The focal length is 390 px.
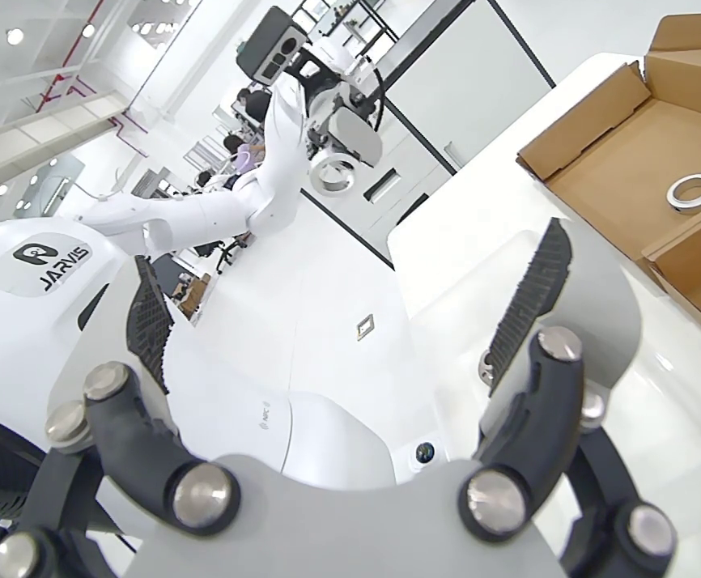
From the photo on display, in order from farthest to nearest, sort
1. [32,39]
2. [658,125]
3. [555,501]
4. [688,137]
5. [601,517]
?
[32,39] → [658,125] → [688,137] → [555,501] → [601,517]

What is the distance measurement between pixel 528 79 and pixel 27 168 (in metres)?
6.218

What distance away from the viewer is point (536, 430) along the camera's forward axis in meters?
0.065

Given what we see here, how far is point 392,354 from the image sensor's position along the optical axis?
1.814 m

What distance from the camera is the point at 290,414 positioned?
0.523 meters

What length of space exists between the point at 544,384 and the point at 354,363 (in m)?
2.005

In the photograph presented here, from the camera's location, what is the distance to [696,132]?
45.3cm

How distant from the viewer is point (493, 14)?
0.882 meters

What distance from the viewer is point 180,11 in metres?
5.008

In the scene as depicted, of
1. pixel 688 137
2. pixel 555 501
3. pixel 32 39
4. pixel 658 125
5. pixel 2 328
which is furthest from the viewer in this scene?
pixel 32 39

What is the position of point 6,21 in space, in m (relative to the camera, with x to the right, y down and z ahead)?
(-3.891, -2.957, 3.785)

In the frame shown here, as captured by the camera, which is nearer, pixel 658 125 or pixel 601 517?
pixel 601 517

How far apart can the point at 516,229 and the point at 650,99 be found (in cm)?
28.7

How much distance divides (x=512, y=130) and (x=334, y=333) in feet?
5.850

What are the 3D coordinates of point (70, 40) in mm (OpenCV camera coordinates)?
(-3913, -3400, 4820)

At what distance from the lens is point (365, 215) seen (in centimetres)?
115.9

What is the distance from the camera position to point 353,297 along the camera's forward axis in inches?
96.74

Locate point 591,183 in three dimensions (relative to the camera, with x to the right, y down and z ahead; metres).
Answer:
(0.347, -0.151, 0.542)

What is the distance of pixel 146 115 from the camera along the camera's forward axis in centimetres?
565.2

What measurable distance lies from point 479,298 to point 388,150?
611 mm

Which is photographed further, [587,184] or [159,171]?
[159,171]

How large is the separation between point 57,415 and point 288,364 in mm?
2625

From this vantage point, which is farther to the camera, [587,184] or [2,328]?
[587,184]
